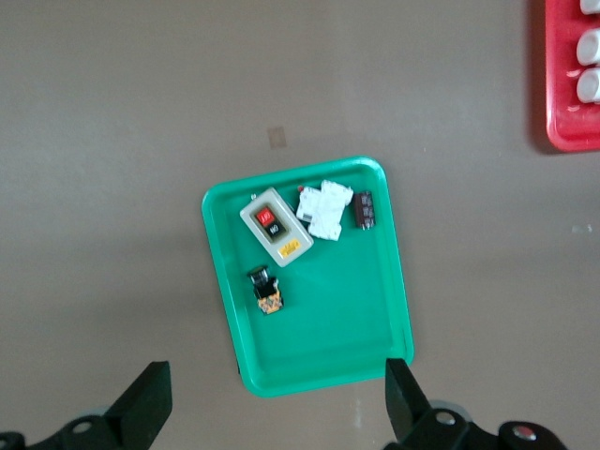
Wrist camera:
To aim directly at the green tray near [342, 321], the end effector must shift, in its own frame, down.
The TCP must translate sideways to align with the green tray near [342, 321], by 3 inches right.
